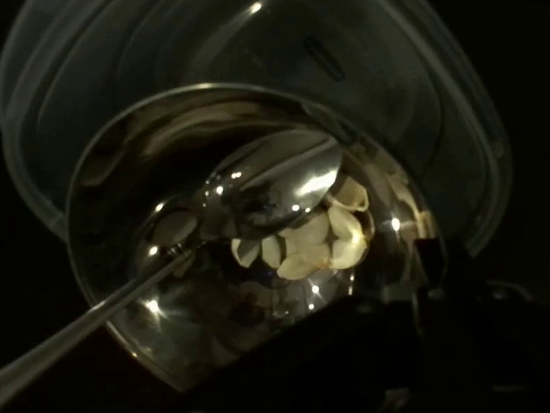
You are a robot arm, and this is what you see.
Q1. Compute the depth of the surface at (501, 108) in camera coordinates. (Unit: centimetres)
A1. The depth is 24.5 centimetres.

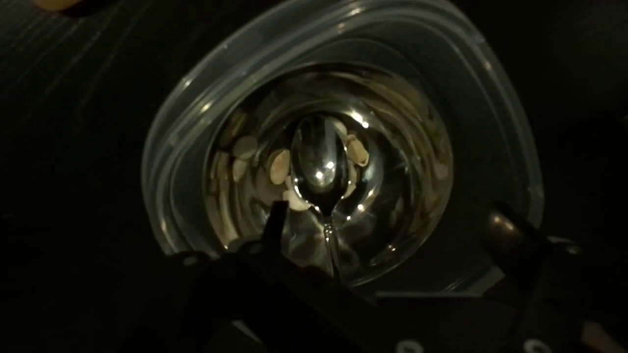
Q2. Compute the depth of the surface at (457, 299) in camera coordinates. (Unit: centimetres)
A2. The depth is 9.5 centimetres.

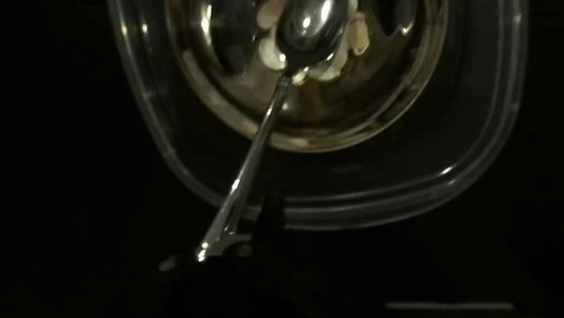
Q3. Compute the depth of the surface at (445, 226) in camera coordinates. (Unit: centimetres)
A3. The depth is 27.1 centimetres.

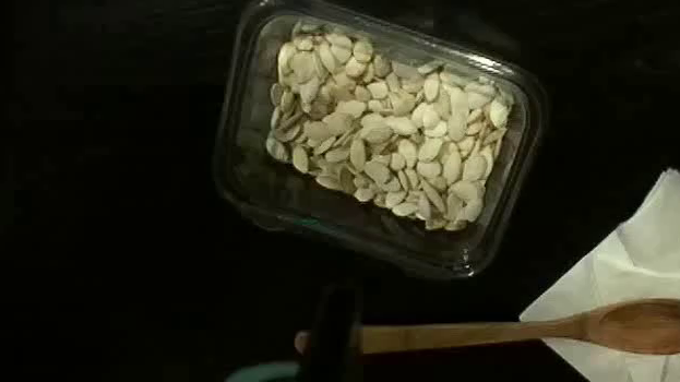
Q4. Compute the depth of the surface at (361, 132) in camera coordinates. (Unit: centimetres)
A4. The depth is 51.3 centimetres.

